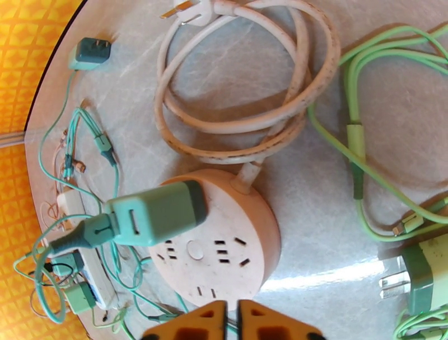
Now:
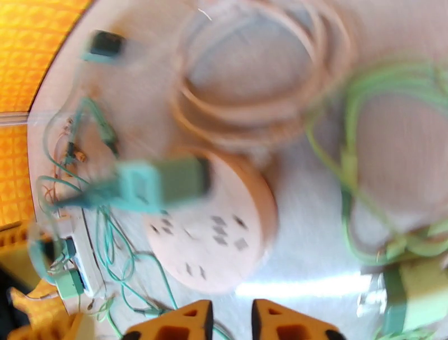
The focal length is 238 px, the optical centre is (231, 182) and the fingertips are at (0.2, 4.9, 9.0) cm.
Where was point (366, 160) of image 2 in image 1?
[373, 137]
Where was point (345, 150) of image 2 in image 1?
[351, 129]
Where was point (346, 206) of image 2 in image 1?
[360, 187]
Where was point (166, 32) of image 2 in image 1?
[151, 31]
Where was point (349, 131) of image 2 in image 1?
[351, 107]
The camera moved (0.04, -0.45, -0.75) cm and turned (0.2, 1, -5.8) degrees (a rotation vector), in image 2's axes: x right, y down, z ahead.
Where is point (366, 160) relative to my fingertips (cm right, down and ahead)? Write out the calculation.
Match in image 1: (373, 137)
Lens distortion: too large to triangulate
Estimated depth ≈ 12.0 cm
Right of the camera ≈ 7.9 cm
Down from the camera ≈ -1.3 cm
From the fingertips = (right, down, depth) - fingertips = (7.9, -1.3, 12.0) - (0.2, 4.9, 9.0) = (7.7, -6.2, 3.0) cm
Between the fingers? no
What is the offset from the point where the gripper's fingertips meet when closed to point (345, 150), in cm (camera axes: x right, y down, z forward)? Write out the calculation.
Match in image 1: (351, 129)
Lens distortion: too large to triangulate
Estimated depth ≈ 11.8 cm
Right of the camera ≈ 6.3 cm
Down from the camera ≈ -1.8 cm
From the fingertips = (right, down, depth) - fingertips = (6.3, -1.8, 11.8) - (0.2, 4.9, 9.0) = (6.1, -6.7, 2.8) cm
Between the fingers? no
